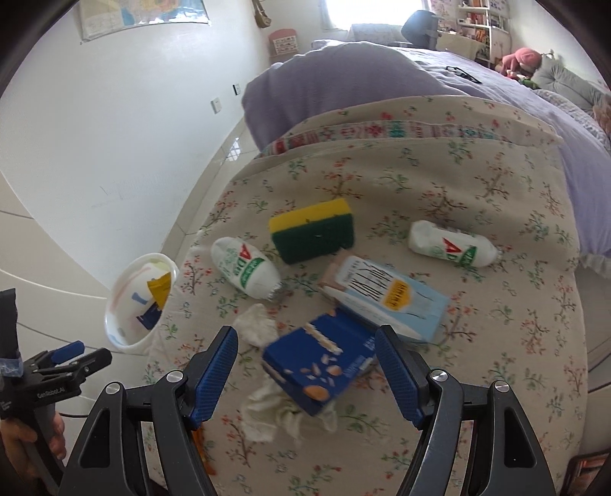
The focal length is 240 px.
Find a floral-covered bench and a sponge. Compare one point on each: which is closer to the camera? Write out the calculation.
Floral-covered bench: at (478, 190), depth ≈ 20.9 cm
Sponge: at (310, 229), depth ≈ 23.6 cm
Depths: 20.9 < 23.6
Answer: floral-covered bench
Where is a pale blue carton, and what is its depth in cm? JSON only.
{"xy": [385, 297], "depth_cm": 20.2}
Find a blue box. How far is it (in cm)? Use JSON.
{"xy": [320, 363], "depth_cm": 15.7}
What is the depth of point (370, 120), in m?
0.21
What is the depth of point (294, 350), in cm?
16.1
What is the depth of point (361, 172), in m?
0.24
